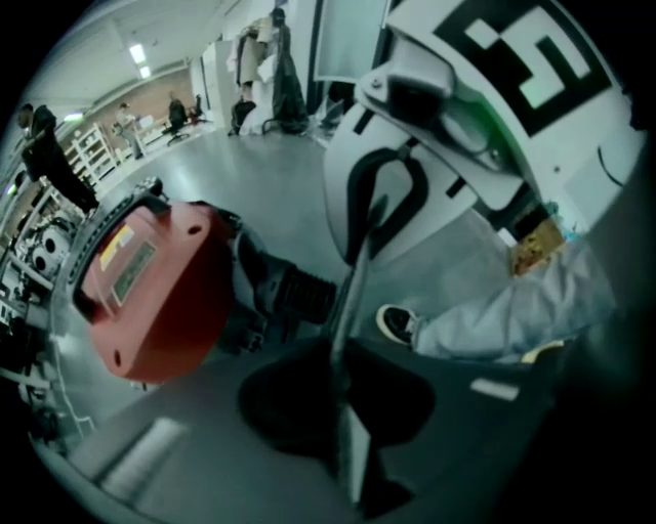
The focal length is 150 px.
1. Camera-to-surface at 354,136 range (meters)?
0.079 metres.
2. Work out how far the surface at 373,276 is from the camera's viewpoint. I need it in meters.
0.600 metres.
3. what is distance of the surface at 313,167 to the camera
I need it in meters.
1.026 metres.
4. In this picture, how far from the camera is the surface at 340,225 (meters)?
0.117 metres.
5. Report the depth difference of the surface at 304,168 with respect to the surface at 404,239. I need it in meters.
0.909 metres.
6. Compute the depth of the surface at 334,143 in camera coordinates. I need it in meters.
0.087 metres.
7. What is the direct line distance between the surface at 354,136 and the surface at 404,239 (meters)?
0.076 metres.
